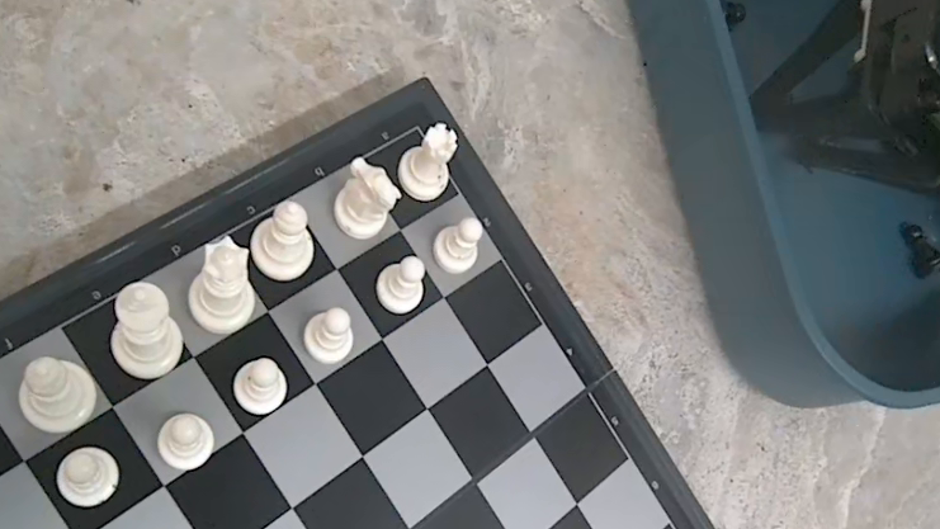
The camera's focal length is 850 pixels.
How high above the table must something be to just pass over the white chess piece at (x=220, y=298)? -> 29 mm
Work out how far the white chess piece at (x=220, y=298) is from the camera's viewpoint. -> 270 mm
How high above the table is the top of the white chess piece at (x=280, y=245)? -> 29 mm
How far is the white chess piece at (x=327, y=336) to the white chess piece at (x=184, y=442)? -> 54 mm
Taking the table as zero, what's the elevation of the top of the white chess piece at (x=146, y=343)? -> 30 mm
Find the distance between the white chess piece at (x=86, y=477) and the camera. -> 248 mm
